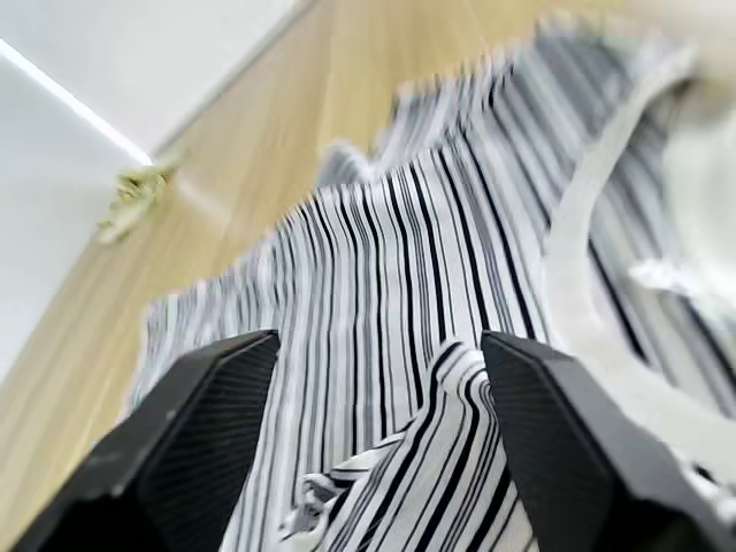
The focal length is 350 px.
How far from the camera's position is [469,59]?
0.831 ft

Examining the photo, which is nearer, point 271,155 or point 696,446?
point 696,446

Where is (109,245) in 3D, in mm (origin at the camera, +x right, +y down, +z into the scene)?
(-487, -103, 644)

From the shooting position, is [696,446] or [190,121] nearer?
[696,446]

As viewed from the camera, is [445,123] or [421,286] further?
[445,123]

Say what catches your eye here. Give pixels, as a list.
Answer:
- collar band [574,276]

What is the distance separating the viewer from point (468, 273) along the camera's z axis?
6.55 inches

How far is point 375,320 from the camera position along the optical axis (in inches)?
7.32

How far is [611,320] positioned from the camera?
0.410ft

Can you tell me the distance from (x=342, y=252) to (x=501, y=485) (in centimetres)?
15.7

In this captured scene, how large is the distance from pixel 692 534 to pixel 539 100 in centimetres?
21.1

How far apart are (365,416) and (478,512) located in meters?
0.06

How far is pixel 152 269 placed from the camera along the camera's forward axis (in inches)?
17.70

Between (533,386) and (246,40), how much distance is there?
86.8 centimetres

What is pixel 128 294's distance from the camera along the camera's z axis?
0.45m

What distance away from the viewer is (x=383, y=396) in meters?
0.16

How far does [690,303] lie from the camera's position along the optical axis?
114 millimetres

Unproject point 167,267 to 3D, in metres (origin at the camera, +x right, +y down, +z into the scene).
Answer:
(-0.249, -0.041, 0.421)
